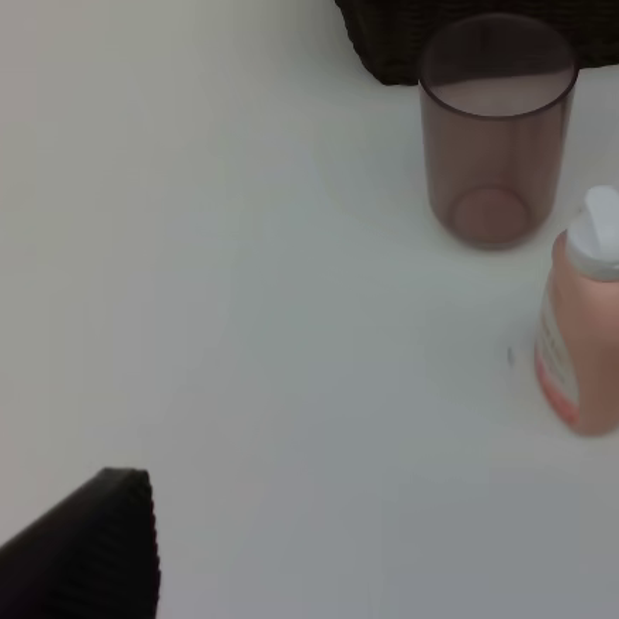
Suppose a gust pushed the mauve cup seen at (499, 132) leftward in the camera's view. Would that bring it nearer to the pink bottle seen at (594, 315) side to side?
no

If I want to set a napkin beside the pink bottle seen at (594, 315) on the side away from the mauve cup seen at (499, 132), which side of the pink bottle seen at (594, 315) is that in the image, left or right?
right

